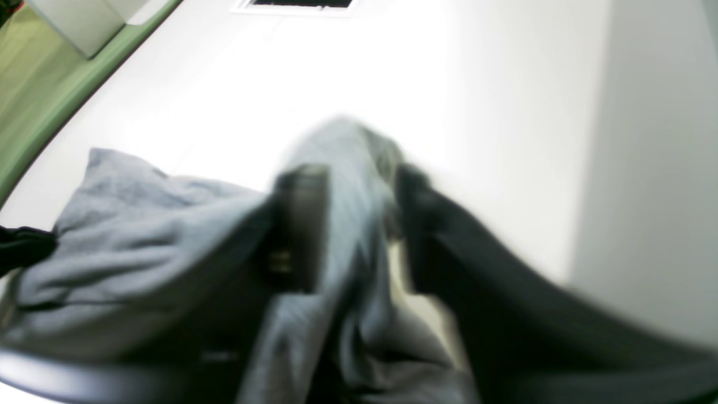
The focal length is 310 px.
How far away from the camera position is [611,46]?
0.317 meters

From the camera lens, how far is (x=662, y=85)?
28.5cm

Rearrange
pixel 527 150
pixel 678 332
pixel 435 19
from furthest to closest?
pixel 435 19 > pixel 527 150 > pixel 678 332

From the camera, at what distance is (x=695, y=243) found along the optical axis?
22.5cm

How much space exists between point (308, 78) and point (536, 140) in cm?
27.7

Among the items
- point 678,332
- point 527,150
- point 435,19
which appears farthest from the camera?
point 435,19

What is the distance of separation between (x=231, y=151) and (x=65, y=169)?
27.0 cm

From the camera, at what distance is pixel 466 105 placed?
326 mm

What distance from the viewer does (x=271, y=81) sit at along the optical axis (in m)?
0.417

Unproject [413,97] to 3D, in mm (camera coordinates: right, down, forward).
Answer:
(61, -116, 348)

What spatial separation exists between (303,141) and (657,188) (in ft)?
1.083

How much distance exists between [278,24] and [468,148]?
0.360 metres

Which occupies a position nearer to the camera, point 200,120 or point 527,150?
point 527,150

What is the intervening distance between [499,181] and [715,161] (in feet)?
0.546

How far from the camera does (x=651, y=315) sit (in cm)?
21.3

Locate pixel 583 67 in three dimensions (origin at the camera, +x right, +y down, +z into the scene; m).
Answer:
(0.228, -0.137, 0.314)

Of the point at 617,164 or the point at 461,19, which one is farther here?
the point at 461,19

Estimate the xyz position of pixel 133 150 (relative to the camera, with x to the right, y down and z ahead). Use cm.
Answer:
(-30.7, -7.1, 42.3)

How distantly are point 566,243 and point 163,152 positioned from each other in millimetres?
460

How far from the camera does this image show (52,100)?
0.525m

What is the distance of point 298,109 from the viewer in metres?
0.382

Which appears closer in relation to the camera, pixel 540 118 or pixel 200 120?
pixel 540 118

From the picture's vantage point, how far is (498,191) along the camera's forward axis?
0.910 feet
